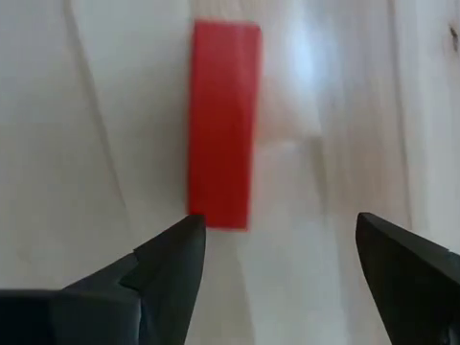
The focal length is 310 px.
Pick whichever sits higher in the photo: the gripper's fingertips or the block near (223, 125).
the block near (223, 125)
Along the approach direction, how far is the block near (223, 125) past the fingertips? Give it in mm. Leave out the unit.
14
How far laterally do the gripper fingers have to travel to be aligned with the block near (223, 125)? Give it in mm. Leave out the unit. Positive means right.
-20
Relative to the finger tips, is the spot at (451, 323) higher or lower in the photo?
lower
